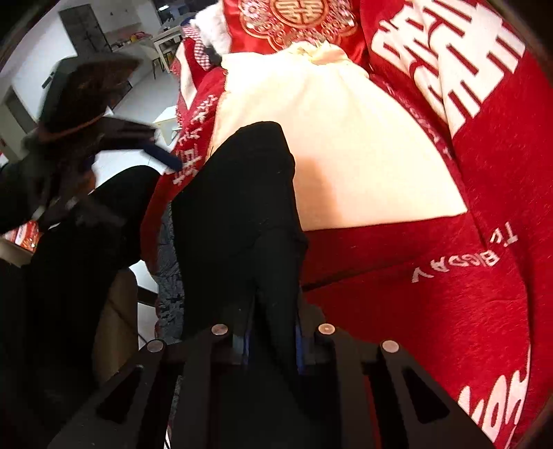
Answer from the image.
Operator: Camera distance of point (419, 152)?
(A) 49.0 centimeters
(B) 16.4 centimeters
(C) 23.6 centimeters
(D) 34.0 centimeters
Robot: (C)
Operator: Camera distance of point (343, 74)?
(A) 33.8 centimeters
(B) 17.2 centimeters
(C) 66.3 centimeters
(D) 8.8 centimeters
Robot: (A)
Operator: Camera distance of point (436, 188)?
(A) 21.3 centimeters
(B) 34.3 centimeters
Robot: (A)
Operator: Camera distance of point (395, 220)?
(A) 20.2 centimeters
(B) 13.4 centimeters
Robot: (A)
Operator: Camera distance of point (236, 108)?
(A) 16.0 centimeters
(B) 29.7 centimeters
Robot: (B)
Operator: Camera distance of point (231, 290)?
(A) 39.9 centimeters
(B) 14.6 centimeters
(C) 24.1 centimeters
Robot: (B)
